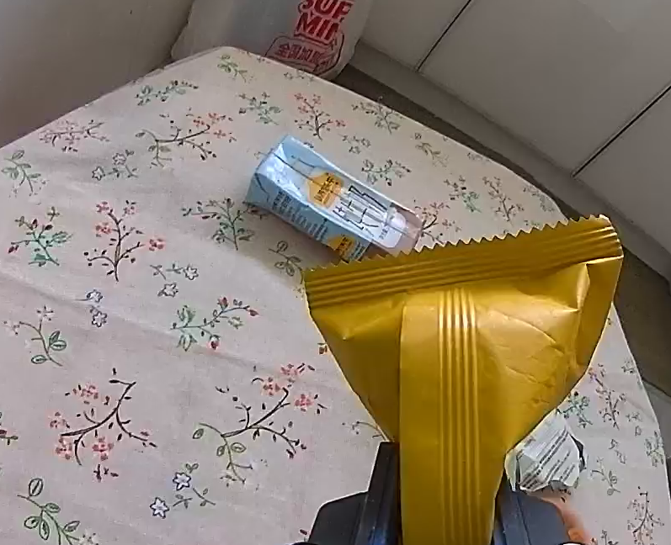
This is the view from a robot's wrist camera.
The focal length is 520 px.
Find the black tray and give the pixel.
I can't spot any black tray.
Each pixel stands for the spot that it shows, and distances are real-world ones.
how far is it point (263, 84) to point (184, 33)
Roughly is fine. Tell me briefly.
Straight-line distance, point (263, 84) to point (184, 33): 416 mm.
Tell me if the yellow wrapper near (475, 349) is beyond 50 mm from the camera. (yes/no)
Yes
